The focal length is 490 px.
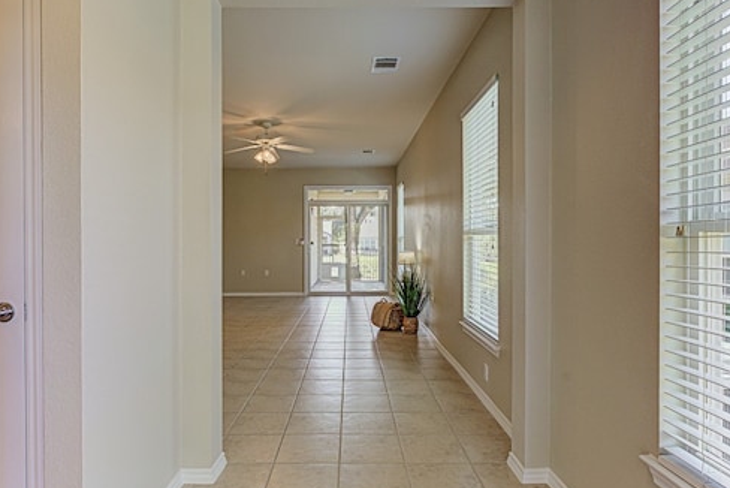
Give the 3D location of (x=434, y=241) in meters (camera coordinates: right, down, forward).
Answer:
(0.78, -0.02, 5.58)

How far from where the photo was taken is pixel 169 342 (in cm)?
211

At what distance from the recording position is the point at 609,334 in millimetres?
1774

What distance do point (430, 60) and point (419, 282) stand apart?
3.11 metres

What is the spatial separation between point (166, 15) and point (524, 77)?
161cm

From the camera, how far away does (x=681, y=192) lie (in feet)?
4.71

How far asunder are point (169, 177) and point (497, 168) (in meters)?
2.00

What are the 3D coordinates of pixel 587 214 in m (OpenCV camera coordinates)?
(0.86, -0.11, 1.93)

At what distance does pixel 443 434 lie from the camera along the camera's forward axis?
2841 millimetres

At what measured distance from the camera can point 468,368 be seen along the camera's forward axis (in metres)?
3.83

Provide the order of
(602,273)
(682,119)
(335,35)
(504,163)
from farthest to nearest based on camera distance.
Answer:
(335,35), (504,163), (602,273), (682,119)

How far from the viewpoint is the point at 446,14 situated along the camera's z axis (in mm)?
3170

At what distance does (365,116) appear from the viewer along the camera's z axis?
18.7 feet

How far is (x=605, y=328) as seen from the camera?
5.92ft

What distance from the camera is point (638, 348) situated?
5.27 ft

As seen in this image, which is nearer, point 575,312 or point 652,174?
point 652,174

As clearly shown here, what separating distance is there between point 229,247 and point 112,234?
871 cm

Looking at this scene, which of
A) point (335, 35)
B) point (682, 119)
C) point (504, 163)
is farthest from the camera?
point (335, 35)

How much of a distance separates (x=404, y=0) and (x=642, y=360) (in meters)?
1.86

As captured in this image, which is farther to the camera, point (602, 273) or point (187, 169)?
point (187, 169)

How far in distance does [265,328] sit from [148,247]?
4.60m

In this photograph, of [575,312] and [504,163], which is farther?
[504,163]

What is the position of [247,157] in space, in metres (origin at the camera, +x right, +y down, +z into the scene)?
(-2.05, -1.49, 8.46)
